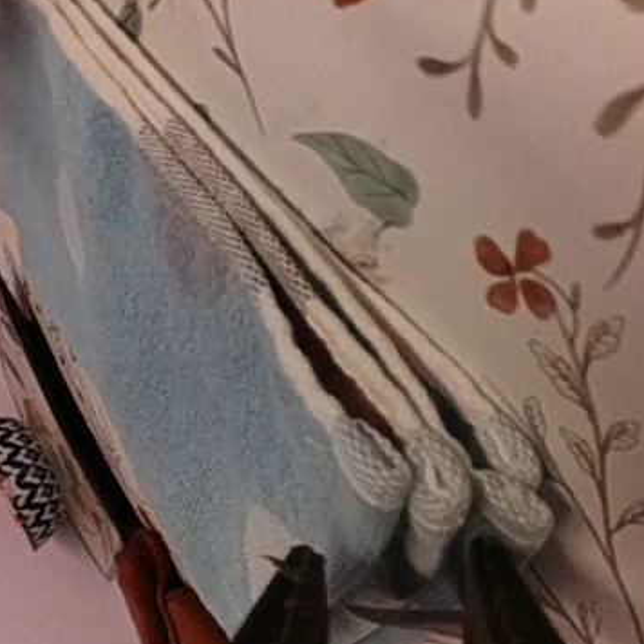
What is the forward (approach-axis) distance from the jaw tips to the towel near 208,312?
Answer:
1.8 in
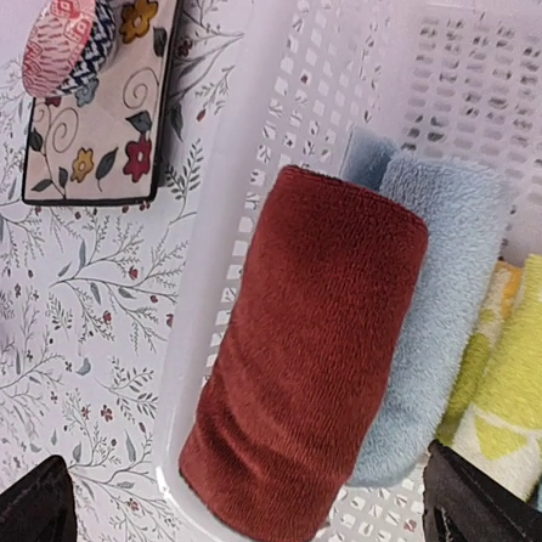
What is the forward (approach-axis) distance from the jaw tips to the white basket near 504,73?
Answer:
6.1 in
